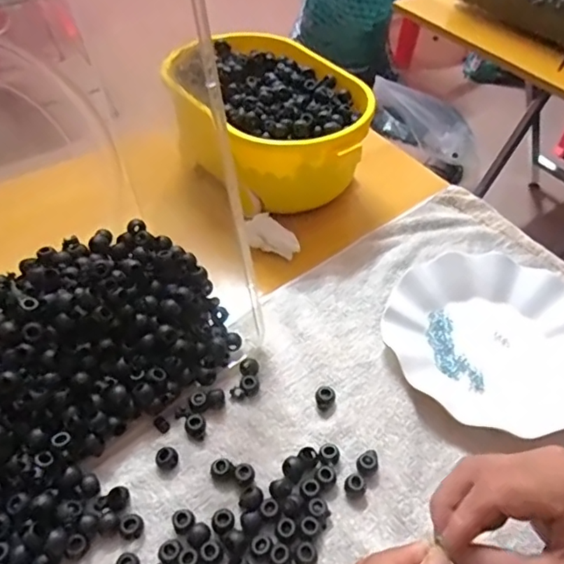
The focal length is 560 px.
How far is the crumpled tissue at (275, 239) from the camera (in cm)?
54.8
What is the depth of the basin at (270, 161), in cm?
60.2
